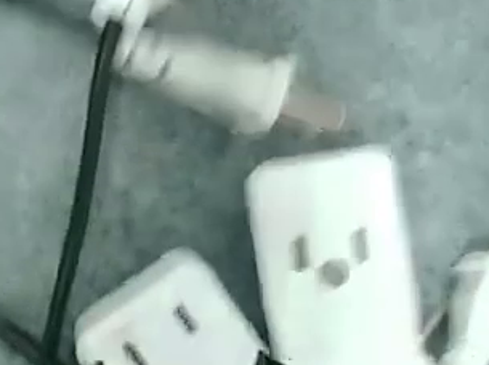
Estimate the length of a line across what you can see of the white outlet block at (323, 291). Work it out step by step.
True span ≈ 3.4 cm
Edge pixels: (263, 303), (413, 275)
Span in pixels = √((413 − 263)² + (303 − 275)²) = 153 px
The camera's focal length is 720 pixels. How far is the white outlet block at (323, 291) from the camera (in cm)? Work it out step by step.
Distance from the camera = focal length × true span ÷ span in pixels = 720 × 3.4 ÷ 153 = 16.0 cm
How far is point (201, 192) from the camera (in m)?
0.166
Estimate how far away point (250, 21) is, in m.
0.171
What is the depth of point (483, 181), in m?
0.196
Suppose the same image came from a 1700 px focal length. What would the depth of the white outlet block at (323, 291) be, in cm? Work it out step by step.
Distance from the camera = focal length × true span ÷ span in pixels = 1700 × 3.4 ÷ 153 = 37.8 cm
